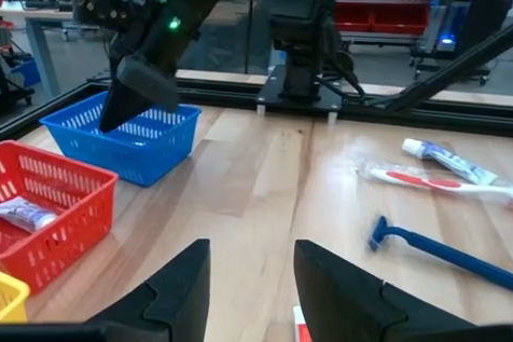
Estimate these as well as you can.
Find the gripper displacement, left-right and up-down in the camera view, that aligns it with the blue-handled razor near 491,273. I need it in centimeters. Right by 19.6 cm, down by 9.0 cm.
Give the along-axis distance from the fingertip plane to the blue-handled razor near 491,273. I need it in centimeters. 13.3 cm.
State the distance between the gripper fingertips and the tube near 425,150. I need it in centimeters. 39.6 cm.
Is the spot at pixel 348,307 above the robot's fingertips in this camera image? No.
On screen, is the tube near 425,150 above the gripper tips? Yes.
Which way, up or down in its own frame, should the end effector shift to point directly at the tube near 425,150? Down.
